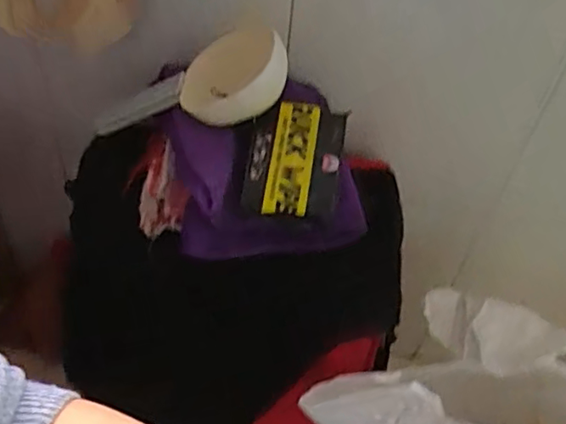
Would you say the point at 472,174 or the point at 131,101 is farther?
the point at 472,174

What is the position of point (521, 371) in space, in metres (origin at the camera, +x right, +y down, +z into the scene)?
(0.208, 0.139, 0.517)

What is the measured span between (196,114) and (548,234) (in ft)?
1.500

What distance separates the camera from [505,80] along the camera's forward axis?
0.613 meters

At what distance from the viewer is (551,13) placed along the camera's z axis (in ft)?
1.819

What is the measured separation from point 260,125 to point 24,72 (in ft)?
1.083

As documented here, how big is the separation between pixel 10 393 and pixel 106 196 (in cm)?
30.4

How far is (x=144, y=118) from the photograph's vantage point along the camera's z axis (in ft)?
1.721

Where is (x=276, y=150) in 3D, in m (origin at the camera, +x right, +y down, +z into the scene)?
(-0.006, -0.050, 0.483)

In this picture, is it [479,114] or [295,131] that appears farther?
[479,114]

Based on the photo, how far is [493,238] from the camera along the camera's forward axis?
2.344 feet

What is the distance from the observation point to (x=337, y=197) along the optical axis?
475 mm

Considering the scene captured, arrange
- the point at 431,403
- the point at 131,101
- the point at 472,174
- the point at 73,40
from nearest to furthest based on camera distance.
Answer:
1. the point at 431,403
2. the point at 131,101
3. the point at 73,40
4. the point at 472,174

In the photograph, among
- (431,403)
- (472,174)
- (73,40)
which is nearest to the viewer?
(431,403)

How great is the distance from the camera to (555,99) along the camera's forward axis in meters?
0.568

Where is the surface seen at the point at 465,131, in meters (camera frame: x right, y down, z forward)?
(0.199, -0.088, 0.648)

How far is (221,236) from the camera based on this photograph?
0.479m

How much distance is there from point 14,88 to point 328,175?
42.1 centimetres

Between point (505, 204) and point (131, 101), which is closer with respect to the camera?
point (131, 101)

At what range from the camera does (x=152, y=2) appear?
0.547m

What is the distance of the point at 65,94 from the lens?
2.267 feet

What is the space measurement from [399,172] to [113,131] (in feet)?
1.056

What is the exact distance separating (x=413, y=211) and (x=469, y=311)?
16.7 centimetres
